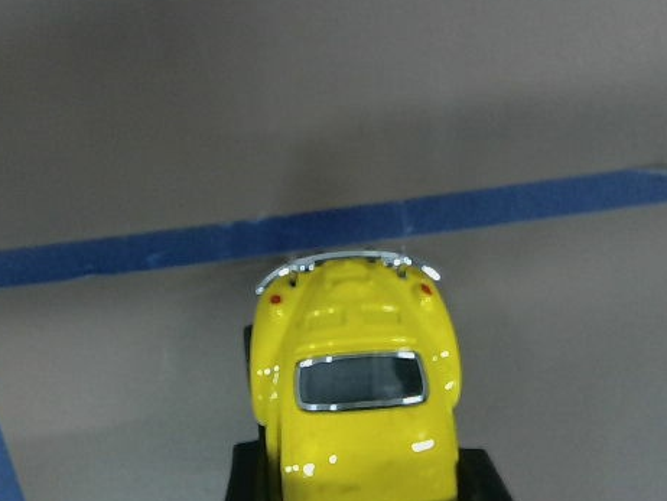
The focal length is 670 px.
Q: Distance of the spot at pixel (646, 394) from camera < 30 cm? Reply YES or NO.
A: YES
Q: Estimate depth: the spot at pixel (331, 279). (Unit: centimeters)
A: 14.1
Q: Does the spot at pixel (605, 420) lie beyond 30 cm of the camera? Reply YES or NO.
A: NO
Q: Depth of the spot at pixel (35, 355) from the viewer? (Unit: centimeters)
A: 18.0
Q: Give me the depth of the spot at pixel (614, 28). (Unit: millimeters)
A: 158
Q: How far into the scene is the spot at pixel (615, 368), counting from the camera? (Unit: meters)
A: 0.190
